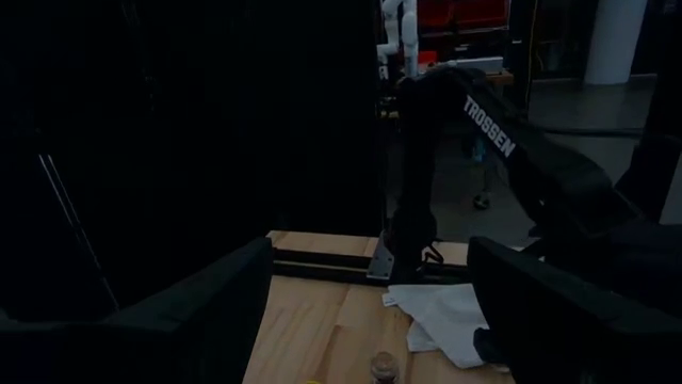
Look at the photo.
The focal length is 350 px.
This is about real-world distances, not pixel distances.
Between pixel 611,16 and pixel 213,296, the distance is 5.06 metres.
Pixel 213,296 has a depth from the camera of 0.07 metres.
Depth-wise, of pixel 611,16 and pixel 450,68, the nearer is pixel 450,68.
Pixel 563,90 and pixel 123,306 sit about 5.12 metres from each other.
